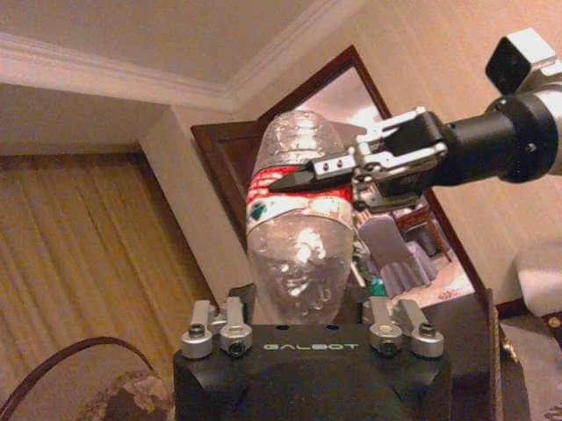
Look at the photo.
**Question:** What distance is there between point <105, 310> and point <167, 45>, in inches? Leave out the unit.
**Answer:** 66.1

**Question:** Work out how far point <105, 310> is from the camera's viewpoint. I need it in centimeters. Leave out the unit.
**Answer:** 215.1

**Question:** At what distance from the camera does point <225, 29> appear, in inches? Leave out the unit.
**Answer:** 84.9

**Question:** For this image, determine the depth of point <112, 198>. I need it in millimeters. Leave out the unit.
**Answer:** 2557

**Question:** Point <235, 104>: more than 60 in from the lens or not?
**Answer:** yes

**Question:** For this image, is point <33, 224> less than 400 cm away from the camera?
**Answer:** yes

